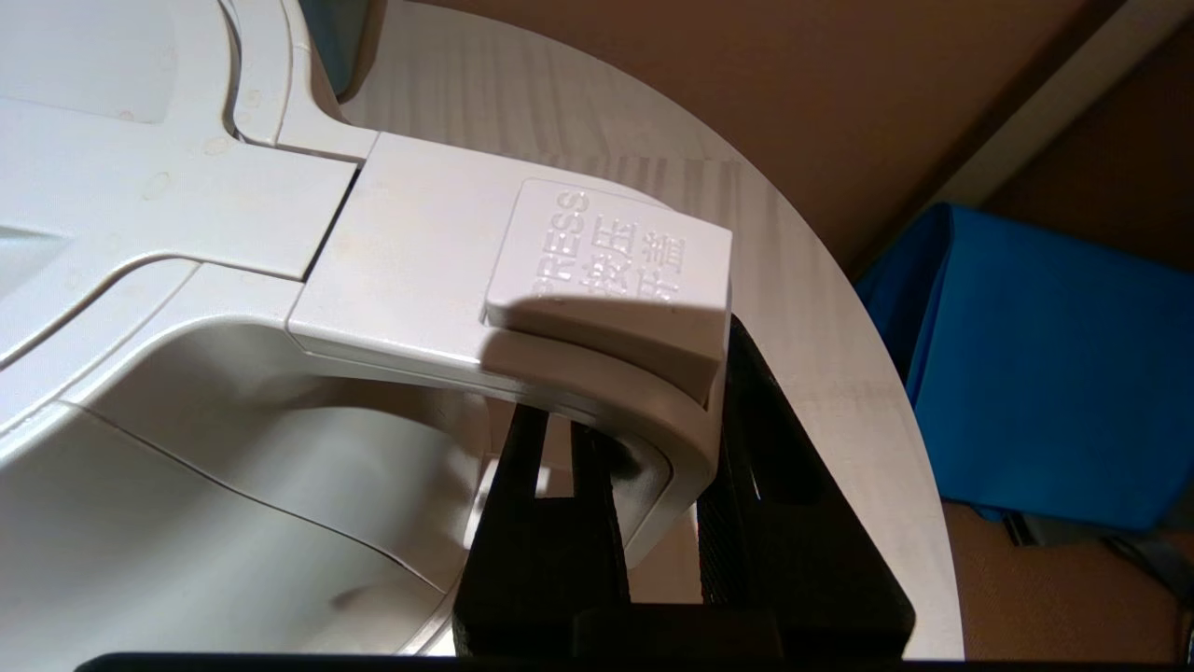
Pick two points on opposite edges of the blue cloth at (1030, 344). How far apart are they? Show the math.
Physical size ≈ 22.1 cm
Endpoints: (1004, 508), (1048, 232)
Apparent size = √((1048 - 1004)² + (508 - 232)²) = 279 px
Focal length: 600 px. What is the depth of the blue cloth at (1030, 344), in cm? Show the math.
Depth = focal length · physical size / apparent size = 600 · 22.1 / 279 = 47.5 cm
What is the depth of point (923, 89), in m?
0.434
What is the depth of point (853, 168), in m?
0.515
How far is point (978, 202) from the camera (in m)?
0.536
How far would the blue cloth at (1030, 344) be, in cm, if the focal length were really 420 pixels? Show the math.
Depth = focal length · physical size / apparent size = 420 · 22.1 / 279 = 33.3 cm
